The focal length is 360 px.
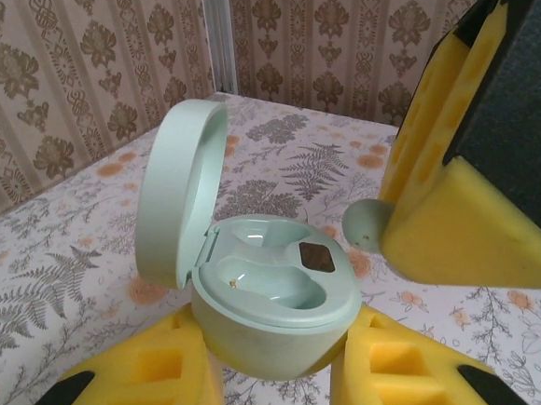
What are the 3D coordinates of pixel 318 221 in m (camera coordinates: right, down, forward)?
(0.060, 0.023, 0.459)

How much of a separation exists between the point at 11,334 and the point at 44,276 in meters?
0.071

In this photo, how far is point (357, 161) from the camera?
561 millimetres

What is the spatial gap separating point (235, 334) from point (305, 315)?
0.014 meters

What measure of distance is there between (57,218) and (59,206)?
28 mm

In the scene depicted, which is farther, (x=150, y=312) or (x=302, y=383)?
(x=150, y=312)

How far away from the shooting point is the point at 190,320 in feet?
0.258

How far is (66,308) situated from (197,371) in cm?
37.1

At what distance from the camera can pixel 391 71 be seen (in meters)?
0.660

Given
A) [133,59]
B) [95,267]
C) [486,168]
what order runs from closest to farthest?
1. [486,168]
2. [95,267]
3. [133,59]

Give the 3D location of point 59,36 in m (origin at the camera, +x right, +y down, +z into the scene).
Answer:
(-0.312, -0.246, 0.525)

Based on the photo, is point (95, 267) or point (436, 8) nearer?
point (95, 267)

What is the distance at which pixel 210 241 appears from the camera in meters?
0.097

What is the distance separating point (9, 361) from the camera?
1.072ft

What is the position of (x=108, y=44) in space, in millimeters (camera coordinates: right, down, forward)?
(-271, -265, 596)

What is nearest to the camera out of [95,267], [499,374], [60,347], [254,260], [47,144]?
[254,260]

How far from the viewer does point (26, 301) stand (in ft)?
1.243

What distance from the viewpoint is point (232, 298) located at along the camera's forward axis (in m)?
0.072

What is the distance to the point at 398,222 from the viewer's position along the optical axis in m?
0.086

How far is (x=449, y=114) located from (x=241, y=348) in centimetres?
6.7

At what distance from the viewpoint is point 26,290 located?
0.389 meters

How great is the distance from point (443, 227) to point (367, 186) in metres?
0.446

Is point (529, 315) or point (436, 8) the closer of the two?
point (529, 315)
